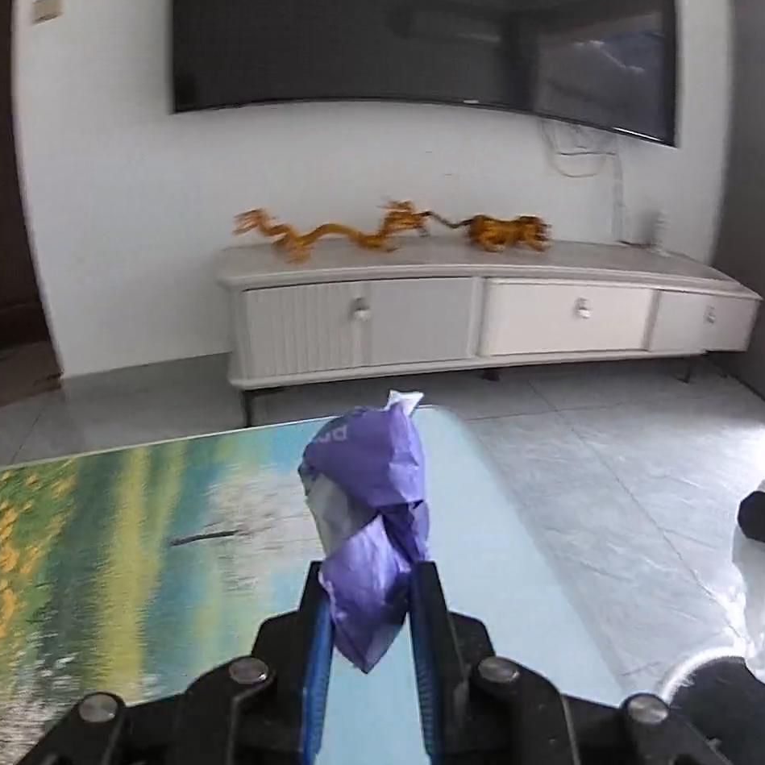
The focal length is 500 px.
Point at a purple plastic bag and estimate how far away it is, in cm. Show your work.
Position in the image: (364, 464)
Edges: (321, 537), (427, 529)
Size in pixels = √((427 - 321)² + (537 - 529)²) = 106 px
Actual size ≈ 2.7 cm
Depth = focal length × actual size / size in pixels = 500 × 2.7 / 106 = 12.7 cm
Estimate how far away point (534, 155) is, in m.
1.259
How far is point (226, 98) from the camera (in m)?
0.958
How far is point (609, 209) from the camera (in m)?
1.394
